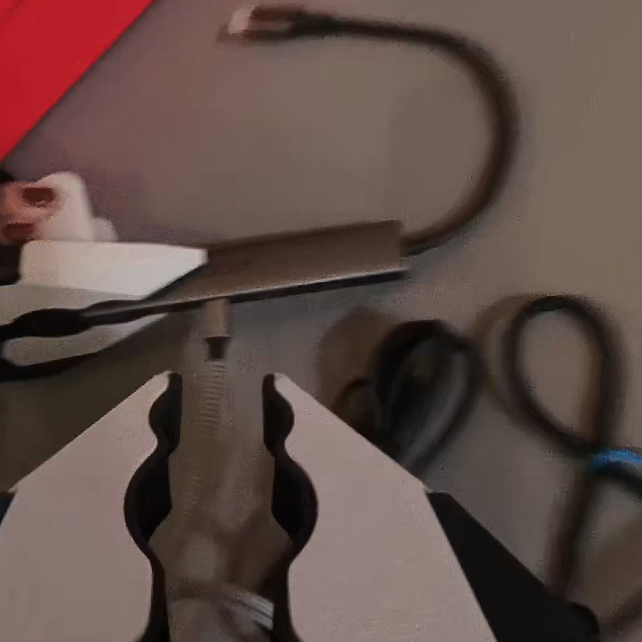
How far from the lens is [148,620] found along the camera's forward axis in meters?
0.065

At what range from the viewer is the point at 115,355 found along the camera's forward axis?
263mm

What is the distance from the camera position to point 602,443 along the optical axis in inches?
7.22

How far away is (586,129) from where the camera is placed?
22.5 cm

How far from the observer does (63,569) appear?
0.233 feet

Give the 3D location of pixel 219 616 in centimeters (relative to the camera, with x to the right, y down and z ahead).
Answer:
(-4.0, 11.3, 20.4)

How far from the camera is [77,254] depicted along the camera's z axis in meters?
0.206

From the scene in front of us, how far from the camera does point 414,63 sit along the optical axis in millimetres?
259

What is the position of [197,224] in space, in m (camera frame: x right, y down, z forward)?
(-0.060, -0.040, 0.272)

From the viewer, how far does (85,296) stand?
0.210m

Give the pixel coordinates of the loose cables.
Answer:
[585,458]
